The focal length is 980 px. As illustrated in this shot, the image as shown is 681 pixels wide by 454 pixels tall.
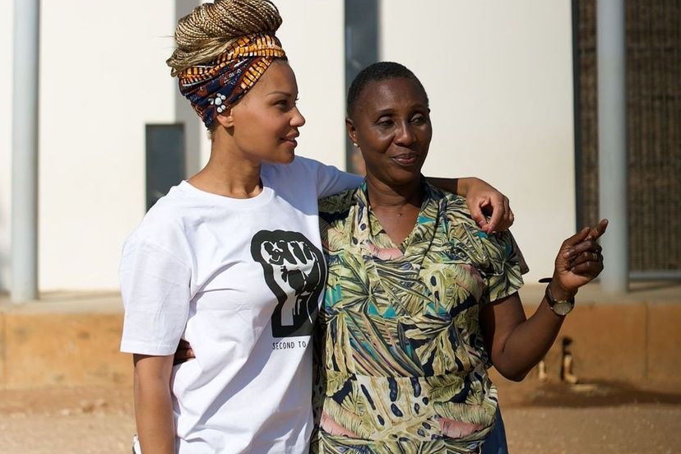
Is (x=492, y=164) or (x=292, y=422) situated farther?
(x=492, y=164)

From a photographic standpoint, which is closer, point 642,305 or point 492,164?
point 642,305

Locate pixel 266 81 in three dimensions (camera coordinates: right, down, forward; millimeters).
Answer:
(-172, -336, 2276)

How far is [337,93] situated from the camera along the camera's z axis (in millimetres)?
10217

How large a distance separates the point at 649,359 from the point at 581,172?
3319 mm

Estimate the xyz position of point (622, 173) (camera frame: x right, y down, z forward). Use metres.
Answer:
(2.45, -0.47, 8.55)

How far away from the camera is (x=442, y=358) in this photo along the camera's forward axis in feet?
7.36

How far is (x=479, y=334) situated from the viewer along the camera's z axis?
237 cm

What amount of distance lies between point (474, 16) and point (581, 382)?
4.27m

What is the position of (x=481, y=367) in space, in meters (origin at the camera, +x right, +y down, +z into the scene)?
(0.34, 0.34, 2.35)

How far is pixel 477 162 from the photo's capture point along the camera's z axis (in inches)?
402

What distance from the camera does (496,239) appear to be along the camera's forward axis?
240 cm

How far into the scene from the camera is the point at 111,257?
415 inches

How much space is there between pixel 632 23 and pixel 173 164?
5126 millimetres

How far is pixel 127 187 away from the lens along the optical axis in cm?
1050

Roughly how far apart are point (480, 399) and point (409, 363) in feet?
0.67

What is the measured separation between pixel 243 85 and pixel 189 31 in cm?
17

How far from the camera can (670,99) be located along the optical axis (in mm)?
10497

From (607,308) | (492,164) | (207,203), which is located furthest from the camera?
(492,164)

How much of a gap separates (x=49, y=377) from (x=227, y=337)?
611 centimetres

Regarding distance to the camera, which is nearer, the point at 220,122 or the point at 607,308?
the point at 220,122

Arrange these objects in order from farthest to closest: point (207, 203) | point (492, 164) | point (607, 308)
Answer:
point (492, 164), point (607, 308), point (207, 203)

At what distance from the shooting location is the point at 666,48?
10.5 metres
